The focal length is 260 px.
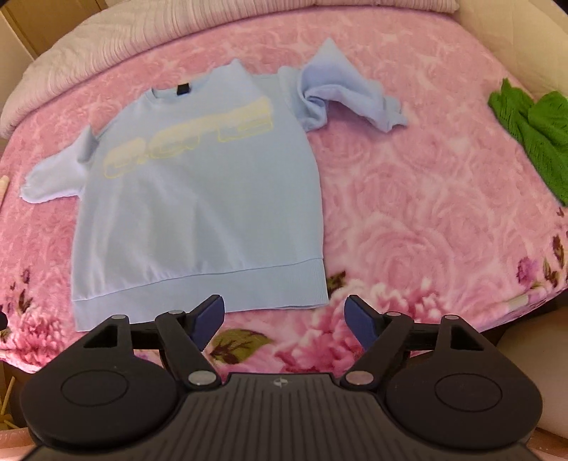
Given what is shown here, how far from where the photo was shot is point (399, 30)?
0.485m

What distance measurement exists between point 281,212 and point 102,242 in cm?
28.4

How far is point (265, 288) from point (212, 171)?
19.0 centimetres

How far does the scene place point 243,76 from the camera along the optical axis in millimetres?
449

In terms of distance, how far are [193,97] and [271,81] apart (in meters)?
0.157

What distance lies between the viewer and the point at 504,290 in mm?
273

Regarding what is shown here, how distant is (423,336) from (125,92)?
0.737 metres

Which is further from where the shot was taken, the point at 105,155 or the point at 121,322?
the point at 105,155

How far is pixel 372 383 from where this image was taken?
2.17 inches

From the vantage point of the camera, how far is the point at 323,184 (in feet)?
1.203

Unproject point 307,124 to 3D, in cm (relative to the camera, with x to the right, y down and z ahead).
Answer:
(3.2, -19.1, 39.7)

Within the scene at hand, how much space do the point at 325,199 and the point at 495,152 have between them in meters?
0.340

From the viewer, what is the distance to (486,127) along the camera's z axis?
0.368 m

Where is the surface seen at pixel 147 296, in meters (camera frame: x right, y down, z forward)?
(-0.187, 0.072, 0.312)

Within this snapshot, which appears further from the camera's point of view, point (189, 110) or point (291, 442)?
point (189, 110)

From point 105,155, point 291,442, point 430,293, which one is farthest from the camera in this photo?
point 105,155

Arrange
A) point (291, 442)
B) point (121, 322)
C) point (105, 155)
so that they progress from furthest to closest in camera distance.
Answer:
point (105, 155) → point (121, 322) → point (291, 442)

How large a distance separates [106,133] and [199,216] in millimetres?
348

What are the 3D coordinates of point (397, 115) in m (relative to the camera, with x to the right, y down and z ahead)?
(0.189, -0.217, 0.388)

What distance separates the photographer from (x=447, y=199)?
0.329 meters

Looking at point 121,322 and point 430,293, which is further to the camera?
point 430,293

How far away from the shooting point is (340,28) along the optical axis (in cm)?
49.5

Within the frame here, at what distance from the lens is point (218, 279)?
0.323 metres
